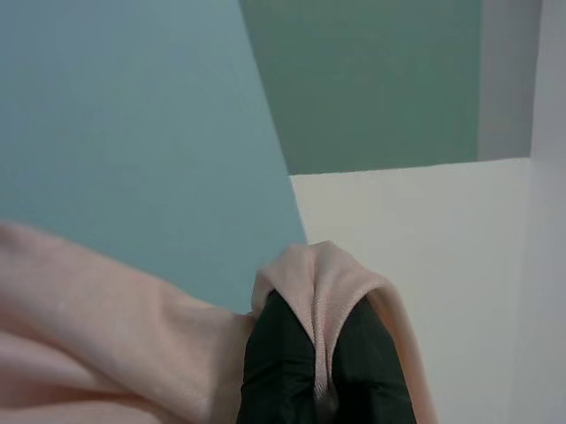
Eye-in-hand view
[request] Report the depth value at the spot at pixel (511, 20).
[reply] 86.5 centimetres
[request] In this photo, does the spot at pixel (345, 374) lie less than 20 centimetres from the point the shot was taken from?
[reply] Yes
[request] Next, the distance between the spot at pixel (345, 374) and the spot at pixel (541, 48).
[reply] 109.8 centimetres
